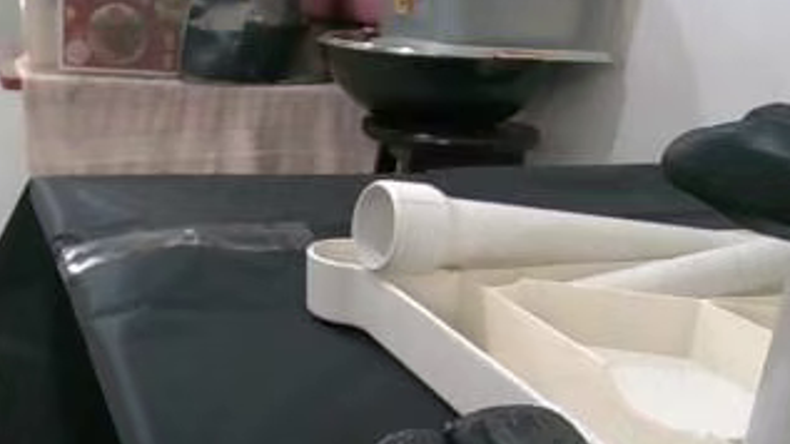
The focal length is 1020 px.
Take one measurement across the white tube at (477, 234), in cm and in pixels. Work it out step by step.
True size ≈ 20.6 cm
Endpoints: (351, 223), (687, 253)
Apparent size = √((687 - 351)² + (253 - 223)²) = 337 px
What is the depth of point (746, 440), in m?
0.296
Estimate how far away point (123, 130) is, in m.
1.501
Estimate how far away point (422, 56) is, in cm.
131.2
